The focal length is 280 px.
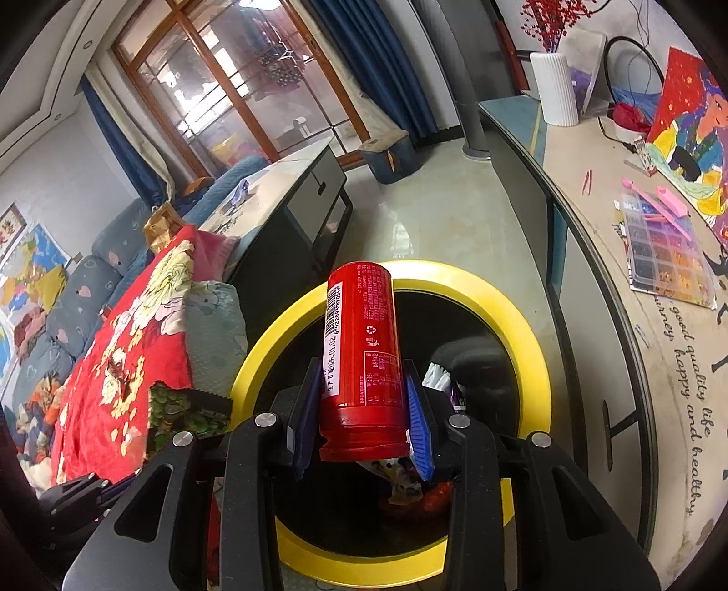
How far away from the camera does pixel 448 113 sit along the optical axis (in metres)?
1.48

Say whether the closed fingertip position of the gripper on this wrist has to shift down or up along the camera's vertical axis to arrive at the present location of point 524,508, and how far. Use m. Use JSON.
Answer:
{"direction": "down", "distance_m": 0.019}

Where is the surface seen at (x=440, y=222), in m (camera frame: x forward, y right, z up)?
(1.124, 0.335, 0.324)

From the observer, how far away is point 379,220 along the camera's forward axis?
1.32 metres

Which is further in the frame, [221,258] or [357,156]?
[357,156]

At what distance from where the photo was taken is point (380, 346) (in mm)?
109

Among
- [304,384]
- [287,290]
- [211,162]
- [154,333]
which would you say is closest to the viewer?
[304,384]

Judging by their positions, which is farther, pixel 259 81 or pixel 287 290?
pixel 259 81

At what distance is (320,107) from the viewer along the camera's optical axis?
1770 millimetres

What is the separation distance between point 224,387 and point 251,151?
248.2 cm

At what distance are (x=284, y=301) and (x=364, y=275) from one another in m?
0.80

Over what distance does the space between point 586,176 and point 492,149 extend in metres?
0.58

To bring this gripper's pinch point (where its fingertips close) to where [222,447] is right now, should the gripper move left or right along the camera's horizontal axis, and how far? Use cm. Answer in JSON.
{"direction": "left", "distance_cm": 4.4}

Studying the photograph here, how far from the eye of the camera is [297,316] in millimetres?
282

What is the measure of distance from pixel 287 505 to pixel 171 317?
0.25m

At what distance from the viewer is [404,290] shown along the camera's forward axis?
0.26 m

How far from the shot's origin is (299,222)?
100.4 centimetres

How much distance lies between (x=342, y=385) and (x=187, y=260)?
45.3cm

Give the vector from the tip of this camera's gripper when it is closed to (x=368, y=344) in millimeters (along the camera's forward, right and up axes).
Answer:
(-21, 2, 18)

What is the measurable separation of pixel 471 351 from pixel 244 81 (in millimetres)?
2506

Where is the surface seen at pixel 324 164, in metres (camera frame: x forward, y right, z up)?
(1.227, -0.179, 0.644)

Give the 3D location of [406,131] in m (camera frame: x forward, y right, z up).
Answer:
(1.386, 0.257, 0.964)

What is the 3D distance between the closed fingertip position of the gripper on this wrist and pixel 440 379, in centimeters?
22.3

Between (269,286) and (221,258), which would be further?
(269,286)

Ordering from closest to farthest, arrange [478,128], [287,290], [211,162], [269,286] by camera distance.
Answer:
1. [269,286]
2. [287,290]
3. [478,128]
4. [211,162]

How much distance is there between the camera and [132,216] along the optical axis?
6.950 ft

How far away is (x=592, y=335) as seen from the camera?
31.5cm
